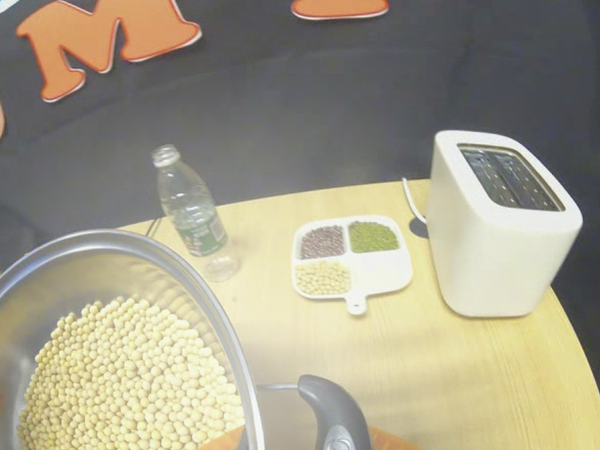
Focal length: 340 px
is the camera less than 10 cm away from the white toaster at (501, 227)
nope
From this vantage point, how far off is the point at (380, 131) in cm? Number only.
58.1
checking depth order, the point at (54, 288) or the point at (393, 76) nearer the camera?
point at (54, 288)
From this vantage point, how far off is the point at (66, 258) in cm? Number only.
18.0
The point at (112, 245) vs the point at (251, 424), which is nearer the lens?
point at (251, 424)
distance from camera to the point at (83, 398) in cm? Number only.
15.5
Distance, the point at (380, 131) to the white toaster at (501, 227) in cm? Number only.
39.0
